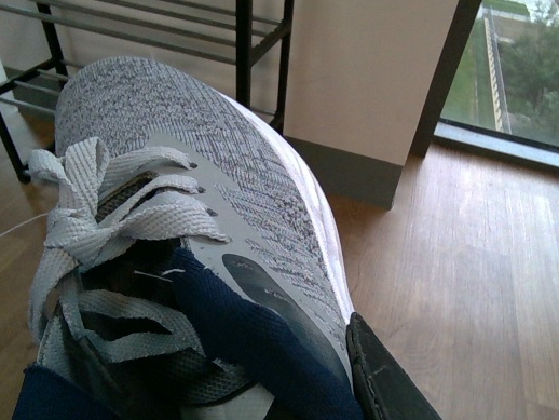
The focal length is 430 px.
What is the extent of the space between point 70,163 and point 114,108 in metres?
0.050

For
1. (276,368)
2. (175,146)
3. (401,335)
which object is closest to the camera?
(276,368)

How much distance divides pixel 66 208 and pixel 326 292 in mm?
67

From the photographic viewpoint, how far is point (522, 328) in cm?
73.2

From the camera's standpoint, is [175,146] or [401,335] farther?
[401,335]

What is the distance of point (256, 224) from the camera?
11.7 centimetres

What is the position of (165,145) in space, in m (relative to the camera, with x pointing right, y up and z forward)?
(-0.036, 0.021, 0.141)

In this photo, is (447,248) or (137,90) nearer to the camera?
(137,90)

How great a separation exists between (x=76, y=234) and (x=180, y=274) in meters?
0.033

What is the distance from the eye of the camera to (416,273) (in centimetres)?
81.1

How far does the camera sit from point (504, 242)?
2.951 ft

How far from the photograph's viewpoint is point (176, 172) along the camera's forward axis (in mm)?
127

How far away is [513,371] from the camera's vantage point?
26.29 inches

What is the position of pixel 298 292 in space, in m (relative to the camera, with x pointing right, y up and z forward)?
(0.004, -0.018, 0.095)

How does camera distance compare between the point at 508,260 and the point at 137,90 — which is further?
the point at 508,260

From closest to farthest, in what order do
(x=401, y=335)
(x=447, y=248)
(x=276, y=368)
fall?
(x=276, y=368) → (x=401, y=335) → (x=447, y=248)

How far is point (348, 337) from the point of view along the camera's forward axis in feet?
0.276

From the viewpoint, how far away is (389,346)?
690 mm

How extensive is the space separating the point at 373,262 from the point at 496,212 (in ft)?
1.234

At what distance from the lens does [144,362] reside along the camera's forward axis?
103mm

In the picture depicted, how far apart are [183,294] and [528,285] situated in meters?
0.895

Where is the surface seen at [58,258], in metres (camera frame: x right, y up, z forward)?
(-0.052, -0.011, 0.103)
